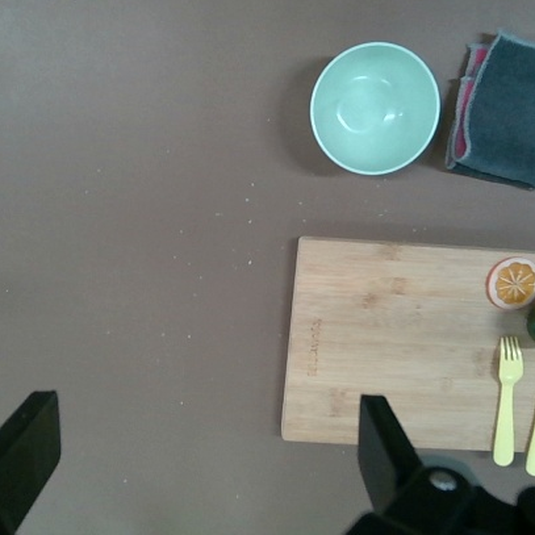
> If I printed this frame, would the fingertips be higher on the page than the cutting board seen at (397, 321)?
no
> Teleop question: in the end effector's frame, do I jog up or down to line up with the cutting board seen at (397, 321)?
down
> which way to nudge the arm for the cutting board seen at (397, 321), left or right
right
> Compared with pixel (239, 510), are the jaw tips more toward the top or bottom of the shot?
top
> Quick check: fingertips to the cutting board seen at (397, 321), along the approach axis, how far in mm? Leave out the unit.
375
